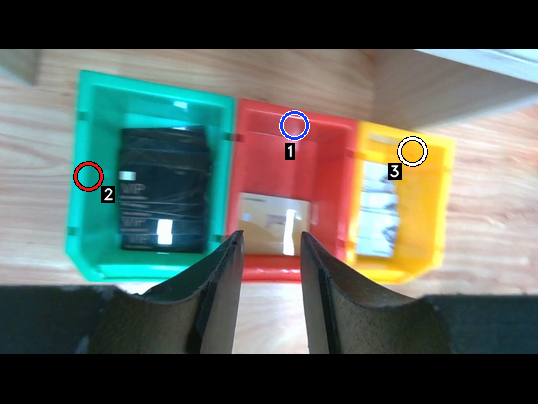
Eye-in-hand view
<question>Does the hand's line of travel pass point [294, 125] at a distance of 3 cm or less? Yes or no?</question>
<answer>No</answer>
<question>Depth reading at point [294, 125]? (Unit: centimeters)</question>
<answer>27.5</answer>
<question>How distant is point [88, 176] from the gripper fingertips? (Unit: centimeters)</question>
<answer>16.6</answer>
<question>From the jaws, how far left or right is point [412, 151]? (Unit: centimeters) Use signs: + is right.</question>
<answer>16.2</answer>
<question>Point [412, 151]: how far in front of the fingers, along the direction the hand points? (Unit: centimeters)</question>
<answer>16.9</answer>
